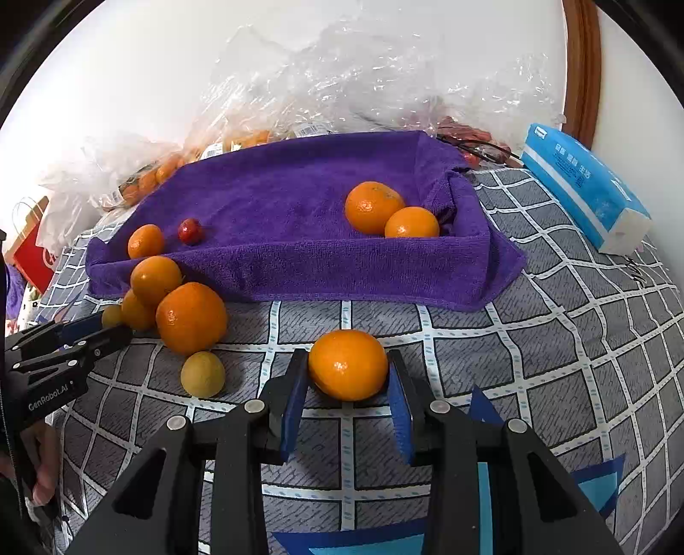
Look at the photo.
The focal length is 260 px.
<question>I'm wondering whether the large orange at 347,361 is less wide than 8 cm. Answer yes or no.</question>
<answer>yes</answer>
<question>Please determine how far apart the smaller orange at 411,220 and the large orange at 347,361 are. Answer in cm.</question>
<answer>9.1</answer>
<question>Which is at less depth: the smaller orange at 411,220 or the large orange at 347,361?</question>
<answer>large orange</answer>
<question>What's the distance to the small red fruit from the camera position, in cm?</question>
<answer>19.7</answer>
